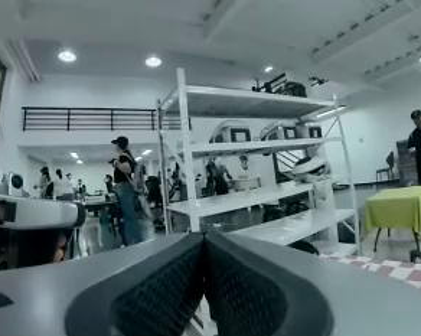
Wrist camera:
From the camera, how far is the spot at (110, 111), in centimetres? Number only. 708.1
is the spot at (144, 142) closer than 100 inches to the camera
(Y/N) N
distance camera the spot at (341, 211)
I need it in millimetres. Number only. 2362
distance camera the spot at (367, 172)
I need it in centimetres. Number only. 526.6
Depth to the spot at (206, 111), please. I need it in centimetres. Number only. 203.1
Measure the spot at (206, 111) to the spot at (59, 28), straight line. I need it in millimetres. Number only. 1634
